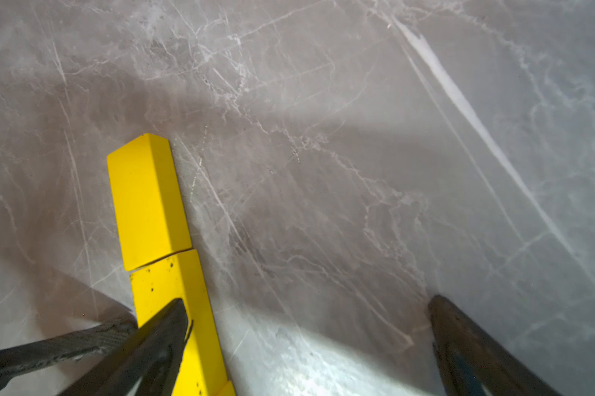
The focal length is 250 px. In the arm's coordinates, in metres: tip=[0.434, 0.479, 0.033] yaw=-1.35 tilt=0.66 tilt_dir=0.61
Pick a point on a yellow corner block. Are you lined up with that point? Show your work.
Yellow corner block: at (152, 223)
Spot straight below the gripper: (321, 296)
Error right in the image ≈ -0.083 m
Error up in the image ≈ 0.030 m
Image right, in the arm's axes = (cos(yaw), sin(yaw)) = (cos(-1.35), sin(-1.35)) = (0.219, -0.976)
Image up, in the arm's axes = (-sin(yaw), cos(yaw)) = (0.976, 0.219)
Move = error right · image right + error up · image up = -0.083 · (0.219, -0.976) + 0.030 · (0.976, 0.219) = (0.011, 0.088) m
Goal = tip + move = (0.434, 0.479) + (0.011, 0.088) = (0.445, 0.567) m
Length of the move = √(0.011² + 0.088²) = 0.089 m
Lined up (within 0.02 m)? 0.089 ≥ 0.02, so no
